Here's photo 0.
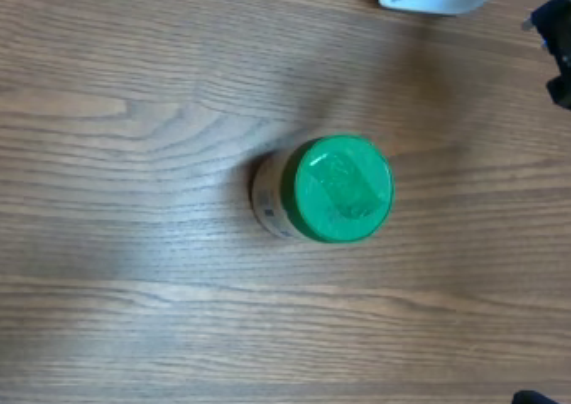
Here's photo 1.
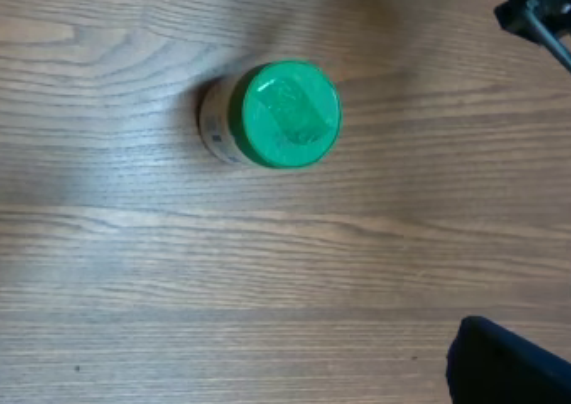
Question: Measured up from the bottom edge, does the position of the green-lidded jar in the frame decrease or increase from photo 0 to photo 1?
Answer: Increase

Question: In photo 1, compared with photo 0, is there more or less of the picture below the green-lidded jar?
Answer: More

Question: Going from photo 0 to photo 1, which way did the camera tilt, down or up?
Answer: Down

